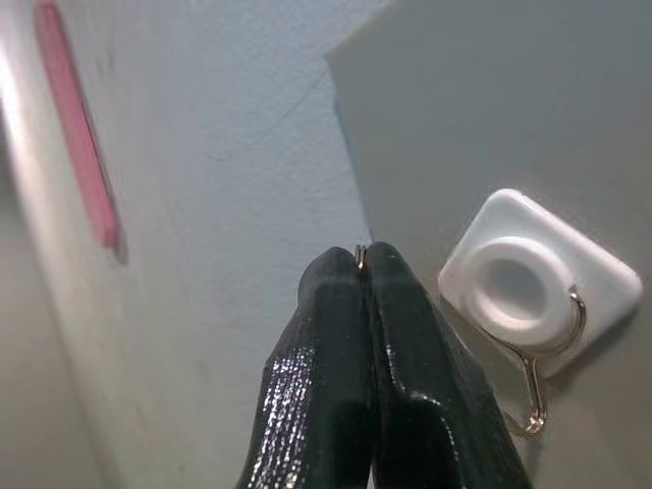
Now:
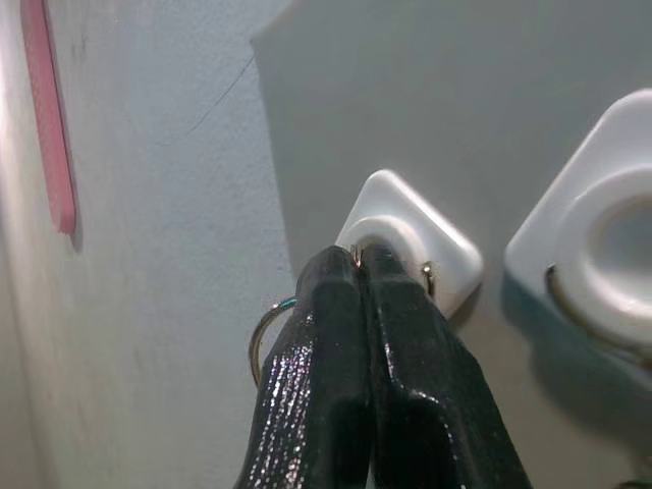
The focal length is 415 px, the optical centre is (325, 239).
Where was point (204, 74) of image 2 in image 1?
[265, 88]
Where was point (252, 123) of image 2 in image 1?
[329, 138]
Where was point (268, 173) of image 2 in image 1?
[353, 188]
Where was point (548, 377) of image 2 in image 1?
out of view
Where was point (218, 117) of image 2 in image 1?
[286, 132]
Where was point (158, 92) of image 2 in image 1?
[208, 106]
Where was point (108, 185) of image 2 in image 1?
[153, 200]
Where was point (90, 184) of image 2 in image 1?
[131, 199]
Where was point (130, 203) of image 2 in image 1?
[183, 217]
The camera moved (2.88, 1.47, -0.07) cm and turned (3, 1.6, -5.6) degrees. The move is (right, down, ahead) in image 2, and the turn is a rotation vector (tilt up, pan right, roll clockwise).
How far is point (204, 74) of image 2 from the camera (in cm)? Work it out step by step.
Match in image 1: (265, 88)
Lens distortion: small
Without the rotation = (265, 88) rotated by (-3, -1.6, 5.6) degrees = (268, 106)
Shift in x = 268 - 204 = 64 px
Pixels from centre = 268 - 325 = -57 px
Depth = (focal length * move right - pixels from centre * move ahead) / shift = (415 * 2.88 - (-57) * (-0.07)) / 64 = (1195.2 - 3.99) / 64 = 1191.21 / 64 = 18.6 cm
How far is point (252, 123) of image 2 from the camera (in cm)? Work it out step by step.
Match in image 1: (329, 138)
Lens distortion: small
Without the rotation = (329, 138) rotated by (-3, -1.6, 5.6) degrees = (326, 161)
Shift in x = 326 - 252 = 74 px
Pixels from centre = 326 - 325 = 1 px
Depth = (focal length * move right - pixels from centre * move ahead) / shift = (415 * 2.88 - 1 * (-0.07)) / 74 = (1195.2 - (-0.07)) / 74 = 1195.27 / 74 = 16.2 cm
